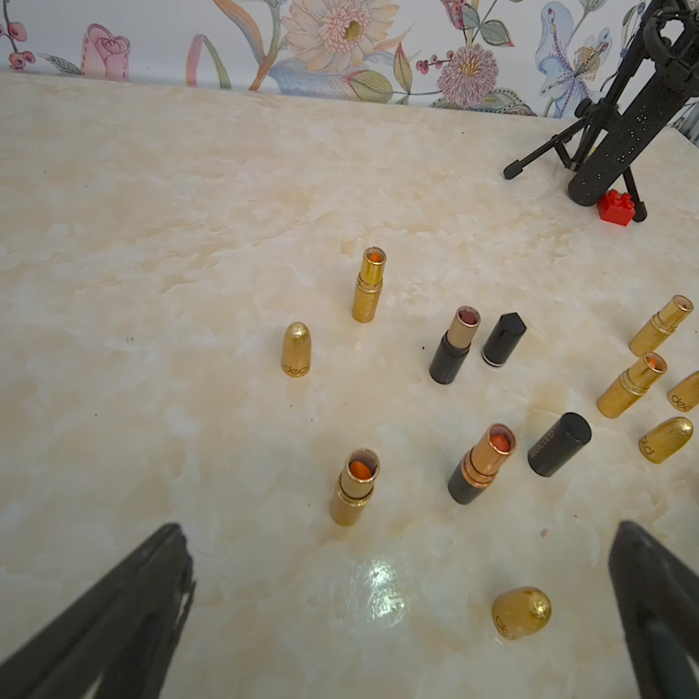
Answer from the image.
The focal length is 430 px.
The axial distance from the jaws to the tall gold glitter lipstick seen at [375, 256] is nine inches.
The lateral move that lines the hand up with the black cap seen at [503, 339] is three inches to the right.
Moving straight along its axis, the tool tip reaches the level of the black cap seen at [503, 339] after eight inches.
